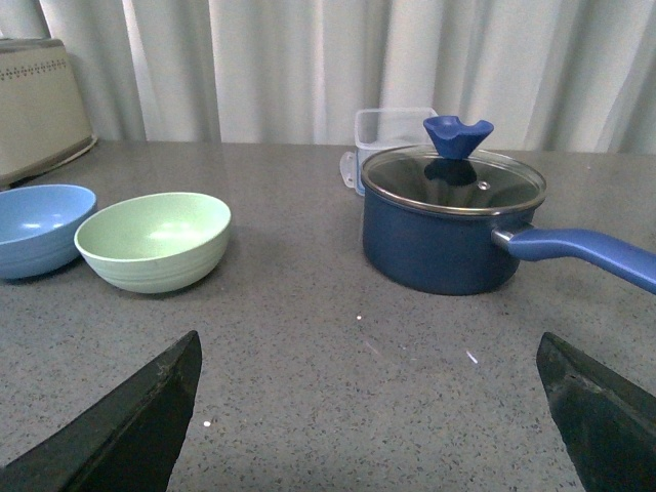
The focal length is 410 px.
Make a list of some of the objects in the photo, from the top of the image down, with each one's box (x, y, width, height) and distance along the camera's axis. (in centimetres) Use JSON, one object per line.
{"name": "clear plastic container", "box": [340, 108, 97, 87], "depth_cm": 75.5}
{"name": "blue pot with lid", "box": [362, 116, 294, 179], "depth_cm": 32.9}
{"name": "blue bowl", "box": [0, 184, 96, 96], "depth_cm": 45.7}
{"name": "light green bowl", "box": [74, 193, 157, 100], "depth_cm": 43.4}

